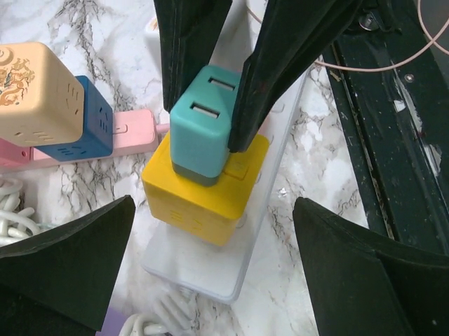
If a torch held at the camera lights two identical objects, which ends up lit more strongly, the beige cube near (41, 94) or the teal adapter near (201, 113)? the teal adapter
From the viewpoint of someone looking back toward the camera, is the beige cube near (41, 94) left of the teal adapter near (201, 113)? no
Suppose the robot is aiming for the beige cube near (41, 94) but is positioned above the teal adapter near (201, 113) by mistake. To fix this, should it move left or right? left
